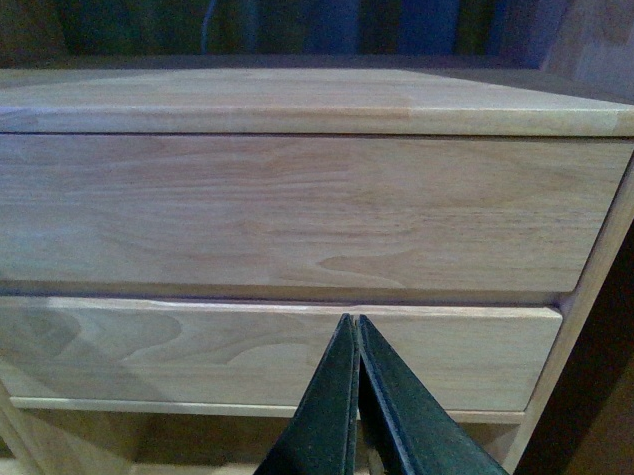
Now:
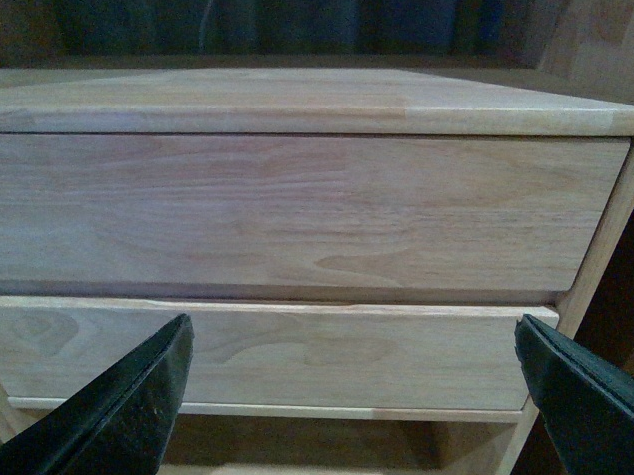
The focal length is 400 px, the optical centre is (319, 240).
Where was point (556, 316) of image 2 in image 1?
[559, 317]
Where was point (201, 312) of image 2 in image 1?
[203, 313]
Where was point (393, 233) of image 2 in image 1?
[396, 234]
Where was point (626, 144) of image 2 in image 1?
[631, 145]
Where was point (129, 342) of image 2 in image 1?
[131, 342]
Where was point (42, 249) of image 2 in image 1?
[45, 249]
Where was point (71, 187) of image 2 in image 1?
[74, 187]
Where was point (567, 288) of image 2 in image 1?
[571, 289]
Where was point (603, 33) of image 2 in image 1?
[607, 33]
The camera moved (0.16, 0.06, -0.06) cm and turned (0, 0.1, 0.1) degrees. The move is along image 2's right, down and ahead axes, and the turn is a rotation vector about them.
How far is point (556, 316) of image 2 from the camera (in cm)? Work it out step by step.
Same point in image 1: (559, 317)
Lens distortion: small
Without the rotation = (559, 317) rotated by (0, -0.1, -0.1) degrees = (558, 317)
Disparity in x = 558 − 556 = 2 px, too small to triangulate
Depth ≈ 35.9 cm
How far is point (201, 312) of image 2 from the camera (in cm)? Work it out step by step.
Same point in image 1: (203, 313)
Lens distortion: small
Without the rotation = (203, 313) rotated by (0, -0.1, -0.1) degrees = (202, 313)
Disparity in x = 202 − 201 = 1 px, too small to triangulate
Depth ≈ 36.8 cm
